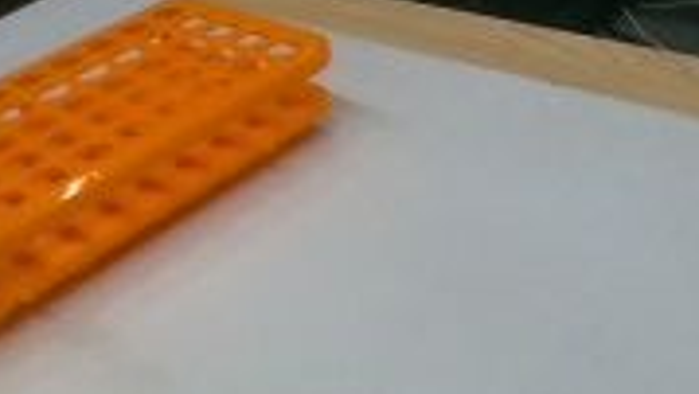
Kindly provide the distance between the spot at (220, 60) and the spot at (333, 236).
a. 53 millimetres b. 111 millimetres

b

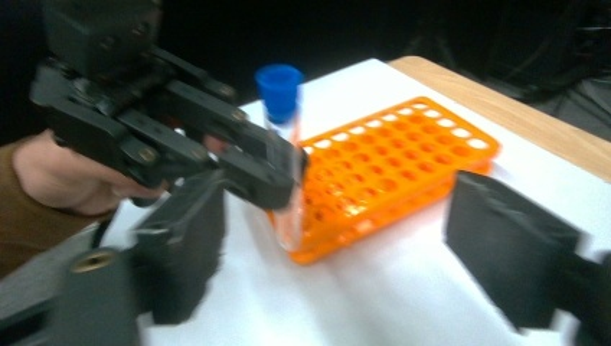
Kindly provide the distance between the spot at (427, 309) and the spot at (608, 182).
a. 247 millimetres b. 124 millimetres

a

